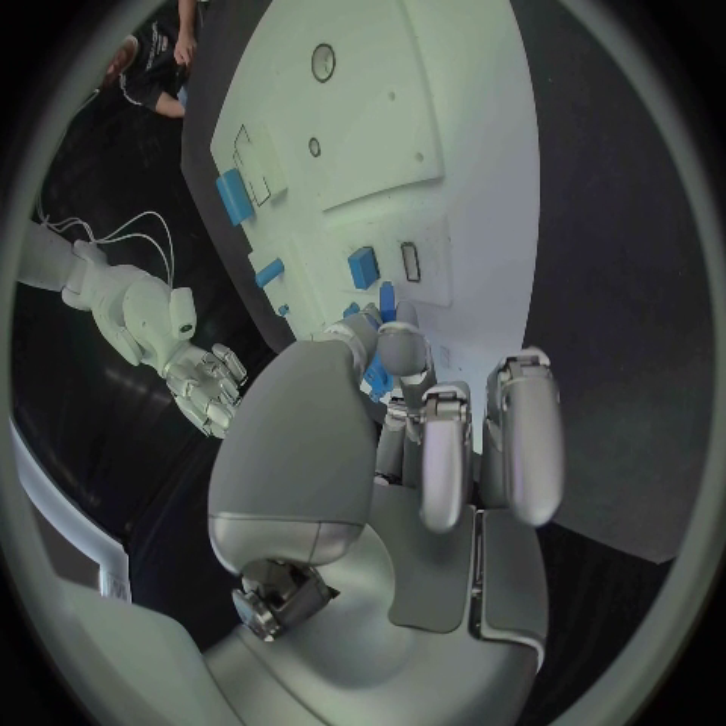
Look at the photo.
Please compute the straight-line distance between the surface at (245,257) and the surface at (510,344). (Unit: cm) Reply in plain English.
Approximately 45.4 cm.
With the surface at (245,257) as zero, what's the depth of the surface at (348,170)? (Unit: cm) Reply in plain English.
Just about -24.4 cm.
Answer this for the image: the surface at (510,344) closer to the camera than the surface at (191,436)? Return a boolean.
true
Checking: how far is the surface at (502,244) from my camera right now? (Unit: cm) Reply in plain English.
Around 9.4 cm.
